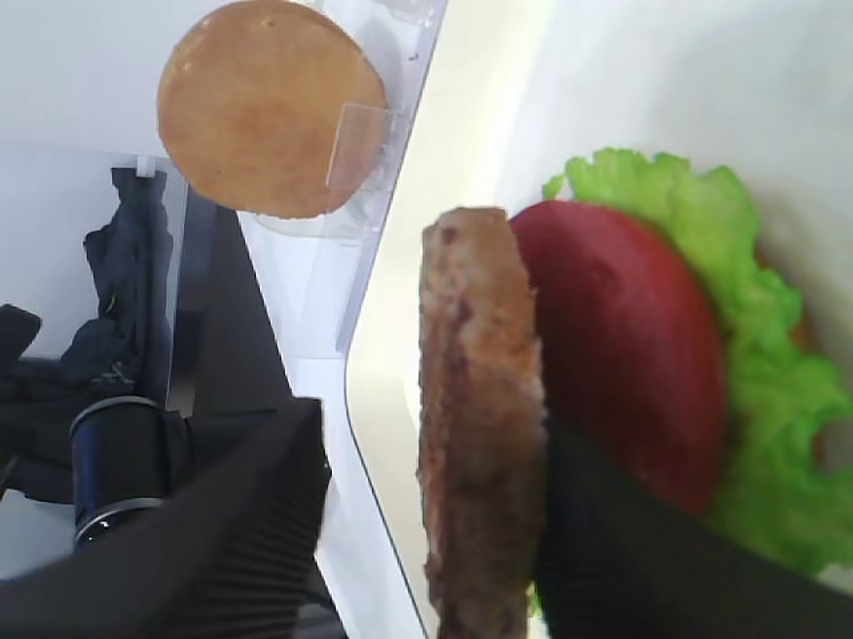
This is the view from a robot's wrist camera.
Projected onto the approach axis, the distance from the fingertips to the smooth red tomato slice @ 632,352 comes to 0.7 cm.
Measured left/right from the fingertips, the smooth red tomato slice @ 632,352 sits 3.9 cm to the right.
